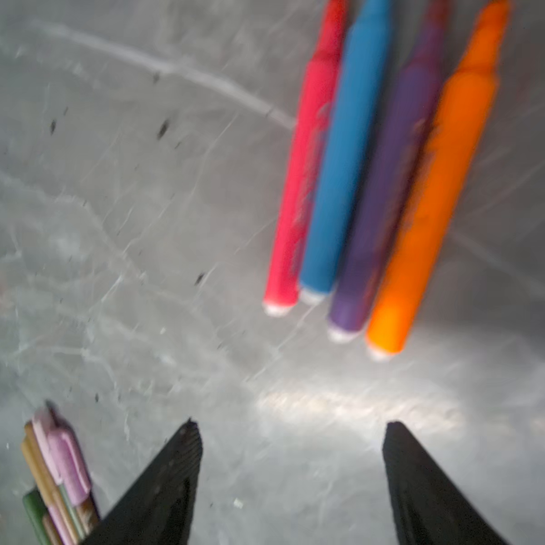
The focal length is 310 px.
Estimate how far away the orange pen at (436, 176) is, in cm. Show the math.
Physical size ≈ 1.6 cm
Edge pixels: (417, 170), (462, 186)
Apparent size = √((462 − 417)² + (186 − 170)²) = 48 px
Distance = focal length × physical size / apparent size = 310 × 1.6 / 48 = 10.3 cm
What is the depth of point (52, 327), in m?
0.241
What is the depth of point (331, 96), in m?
0.116
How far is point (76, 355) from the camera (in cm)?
23.3
